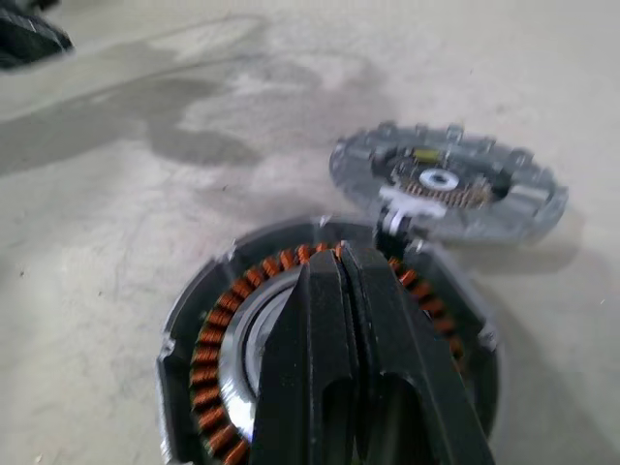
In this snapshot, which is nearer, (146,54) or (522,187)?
(522,187)

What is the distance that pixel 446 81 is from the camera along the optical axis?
22.7cm

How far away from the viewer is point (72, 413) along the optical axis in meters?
0.130

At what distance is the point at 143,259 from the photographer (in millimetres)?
170

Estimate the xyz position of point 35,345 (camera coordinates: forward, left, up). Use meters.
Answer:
(0.149, 0.109, -0.045)

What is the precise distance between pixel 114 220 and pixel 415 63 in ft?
0.672

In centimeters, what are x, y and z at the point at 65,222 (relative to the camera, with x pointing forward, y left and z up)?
(19.2, 12.4, 0.6)

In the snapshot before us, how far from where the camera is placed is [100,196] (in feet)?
0.660

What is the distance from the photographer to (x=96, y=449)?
12.2cm

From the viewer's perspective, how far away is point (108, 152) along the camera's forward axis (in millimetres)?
226

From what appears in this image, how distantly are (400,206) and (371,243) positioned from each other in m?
0.016

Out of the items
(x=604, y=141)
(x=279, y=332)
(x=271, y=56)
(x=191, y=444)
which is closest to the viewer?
(x=279, y=332)

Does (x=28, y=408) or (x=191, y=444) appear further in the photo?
(x=28, y=408)

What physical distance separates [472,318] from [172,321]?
0.089m

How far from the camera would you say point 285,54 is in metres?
0.276

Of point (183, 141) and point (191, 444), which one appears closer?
point (191, 444)

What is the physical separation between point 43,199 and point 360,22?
25.1 centimetres

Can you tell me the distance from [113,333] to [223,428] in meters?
0.073

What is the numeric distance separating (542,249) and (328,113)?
0.134m

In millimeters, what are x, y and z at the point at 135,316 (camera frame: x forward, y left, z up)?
(152, 70, -33)

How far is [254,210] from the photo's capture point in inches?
7.13

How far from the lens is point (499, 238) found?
12.7cm

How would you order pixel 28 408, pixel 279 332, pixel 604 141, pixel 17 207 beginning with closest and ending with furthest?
pixel 279 332 < pixel 28 408 < pixel 604 141 < pixel 17 207
